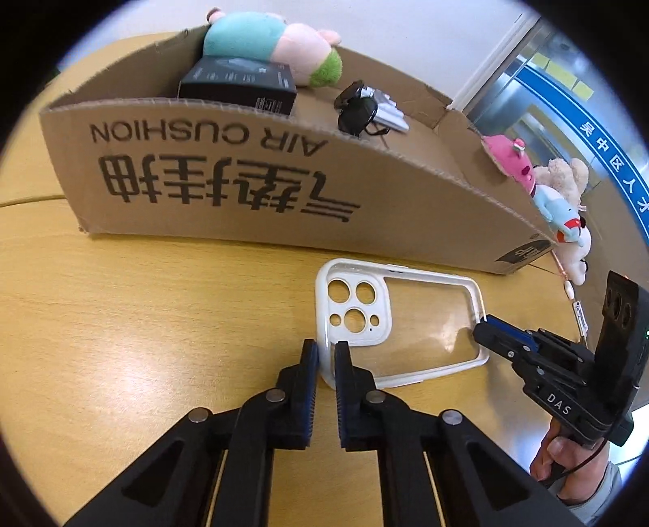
further back: the phone case at x=410, y=324 or the wooden table at x=142, y=324 ... The phone case.
camera-to-cardboard box at x=243, y=183 distance ... 96mm.
spatial distance the wooden table at x=142, y=324 to the spot at x=339, y=230 ... 120mm.
depth excess of the spot at x=339, y=230 over the spot at x=335, y=185 ... 34mm.
farther-by the spot at x=505, y=242 vs the spot at x=328, y=296 ... 23mm.
the phone case at x=410, y=324 ↔ the spot at x=303, y=209 distance ... 106mm.
